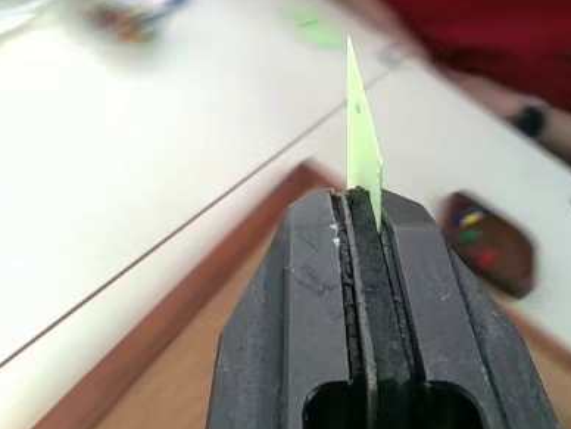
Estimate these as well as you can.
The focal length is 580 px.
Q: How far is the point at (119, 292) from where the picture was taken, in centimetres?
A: 31cm.
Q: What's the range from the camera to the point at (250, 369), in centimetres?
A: 6cm.
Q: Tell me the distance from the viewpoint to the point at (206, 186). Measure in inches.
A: 16in.
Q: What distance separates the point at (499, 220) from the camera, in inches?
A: 20in.
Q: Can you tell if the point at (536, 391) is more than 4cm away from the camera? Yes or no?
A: Yes.
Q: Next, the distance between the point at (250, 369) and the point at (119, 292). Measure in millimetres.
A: 262mm.
